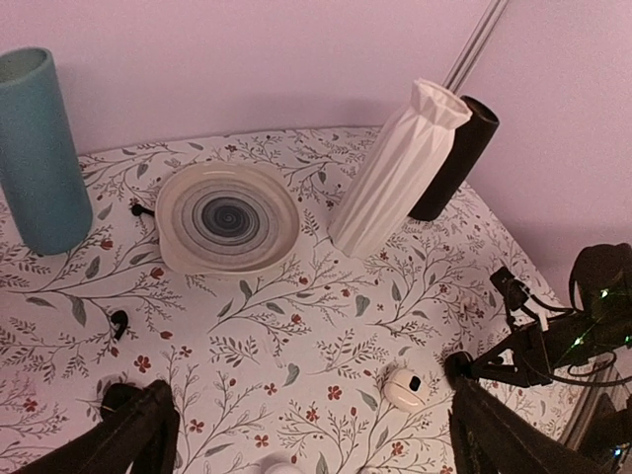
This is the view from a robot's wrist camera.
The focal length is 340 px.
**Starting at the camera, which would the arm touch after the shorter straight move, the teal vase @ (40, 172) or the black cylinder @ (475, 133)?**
the teal vase

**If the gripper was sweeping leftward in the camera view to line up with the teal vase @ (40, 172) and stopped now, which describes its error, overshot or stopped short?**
stopped short

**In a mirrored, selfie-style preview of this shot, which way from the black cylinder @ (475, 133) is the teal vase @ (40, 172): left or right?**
right

